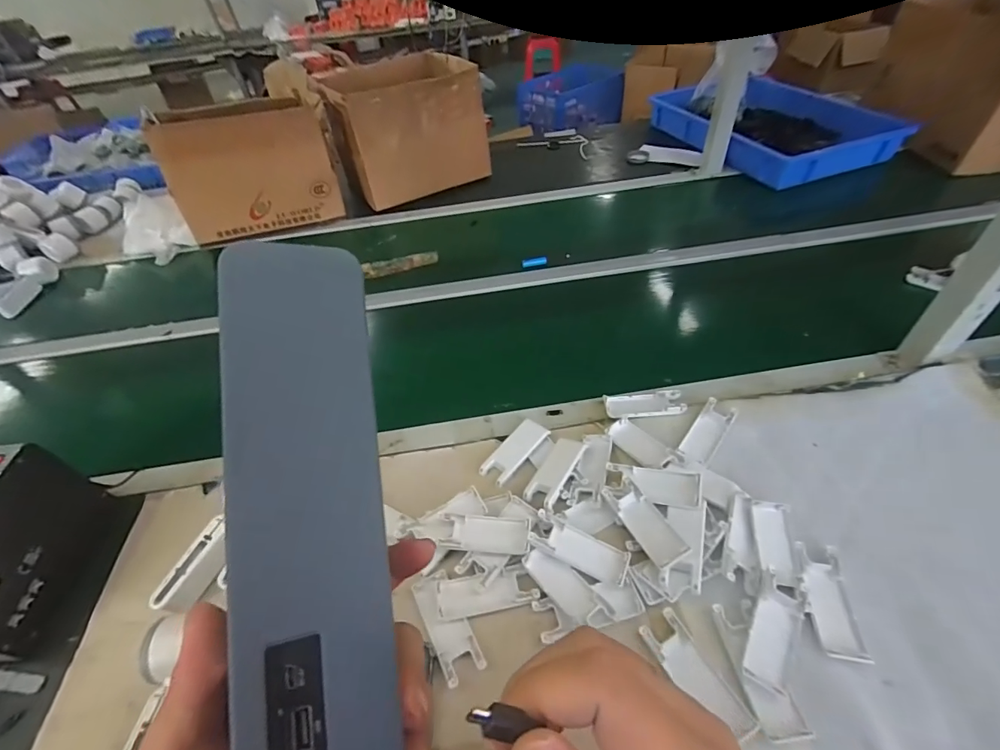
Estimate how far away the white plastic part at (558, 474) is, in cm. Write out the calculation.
Opposite edges: (581, 442), (542, 508)
Physical span ≈ 9.6 cm
Span in pixels = sqrt((581 - 542)^2 + (508 - 442)^2) = 77 px
Focal length ≈ 440 px
Distance = focal length * physical span / span in pixels = 440 * 9.6 / 77 = 54.9 cm
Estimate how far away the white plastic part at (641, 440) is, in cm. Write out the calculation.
Opposite edges: (610, 425), (667, 464)
Physical span ≈ 8.6 cm
Span in pixels = sqrt((667 - 610)^2 + (464 - 425)^2) = 69 px
Distance = focal length * physical span / span in pixels = 440 * 8.6 / 69 = 54.8 cm
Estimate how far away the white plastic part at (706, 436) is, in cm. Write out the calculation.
Opposite edges: (716, 400), (680, 456)
Physical span ≈ 8.5 cm
Span in pixels = sqrt((716 - 680)^2 + (456 - 400)^2) = 67 px
Distance = focal length * physical span / span in pixels = 440 * 8.5 / 67 = 55.8 cm
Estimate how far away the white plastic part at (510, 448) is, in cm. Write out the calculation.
Opposite edges: (535, 421), (482, 475)
Physical span ≈ 10.0 cm
Span in pixels = sqrt((535 - 482)^2 + (475 - 421)^2) = 76 px
Distance = focal length * physical span / span in pixels = 440 * 10.0 / 76 = 57.9 cm
